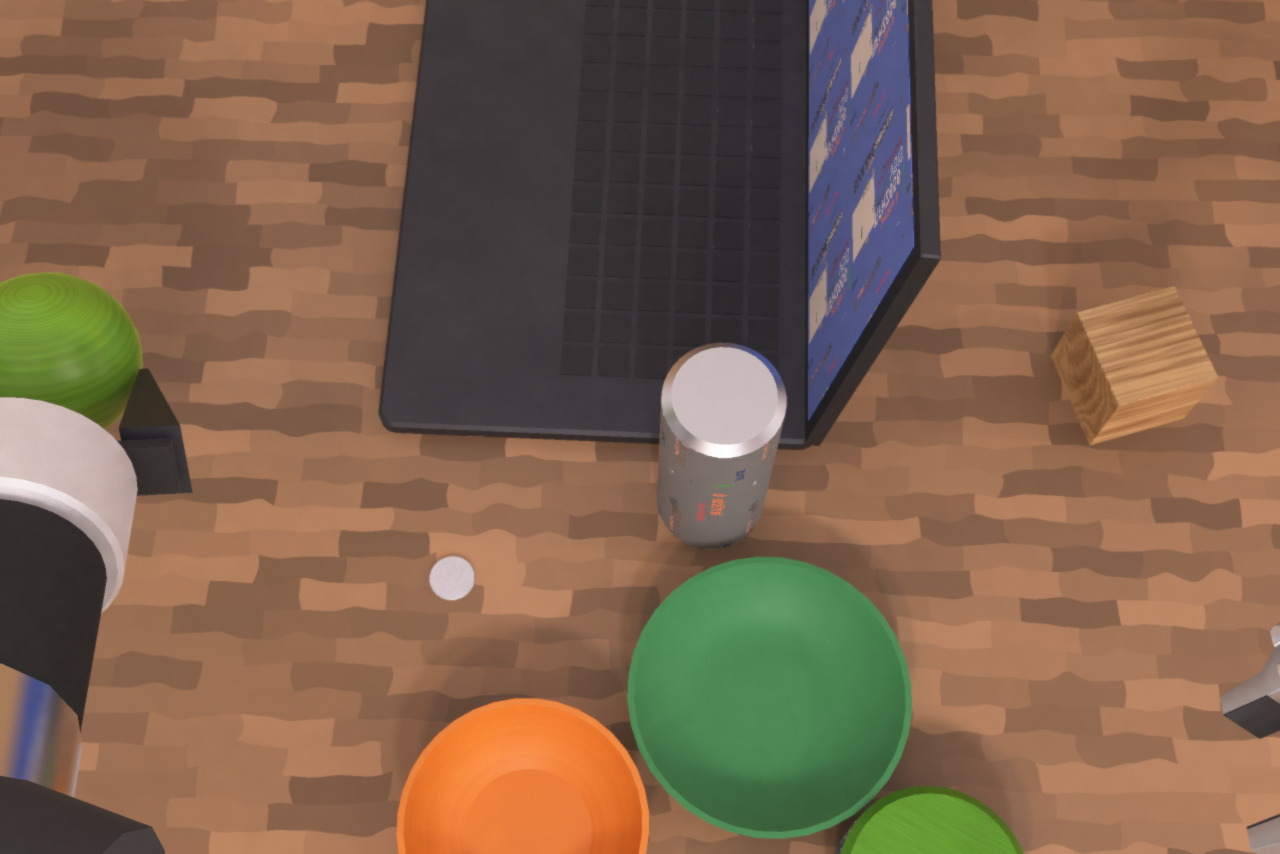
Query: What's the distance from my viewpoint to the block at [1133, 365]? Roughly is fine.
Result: 752 millimetres
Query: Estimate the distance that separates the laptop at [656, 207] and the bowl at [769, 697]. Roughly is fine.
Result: 266 millimetres
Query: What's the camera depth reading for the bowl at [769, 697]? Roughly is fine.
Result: 738 millimetres
